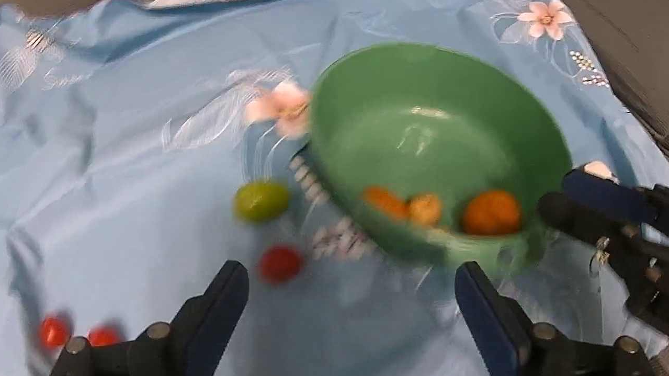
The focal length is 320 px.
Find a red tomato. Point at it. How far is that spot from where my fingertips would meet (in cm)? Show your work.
Where the fingertips would meet: pixel (355, 265), depth: about 13.1 cm
Red tomato: pixel (280, 263), depth: about 20.4 cm
Ahead = object depth - fingertip depth = 20.4 - 13.1 = 7.3 cm
Right of the fingertips: about -4.9 cm
Down from the fingertips: about 1.9 cm
Straight-line distance = sqrt(ahead^2 + right^2 + down^2) = sqrt(7.3^2 + (-4.9)^2 + 1.9^2) = 9.0 cm
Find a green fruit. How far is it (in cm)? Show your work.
Pixel: (260, 202)
Opposite edges: (261, 181), (261, 221)
Apparent size = 221 - 181 = 40 px
Physical size: about 3.0 cm
Distance = focal length * physical size / apparent size = 320 * 3.0 / 40 = 24.0 cm
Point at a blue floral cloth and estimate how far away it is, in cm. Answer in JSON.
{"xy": [112, 128], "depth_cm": 26.7}
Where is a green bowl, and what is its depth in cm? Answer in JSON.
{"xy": [411, 119], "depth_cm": 31.0}
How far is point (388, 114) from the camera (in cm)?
30.4
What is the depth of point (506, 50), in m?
0.499
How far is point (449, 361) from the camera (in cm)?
15.9
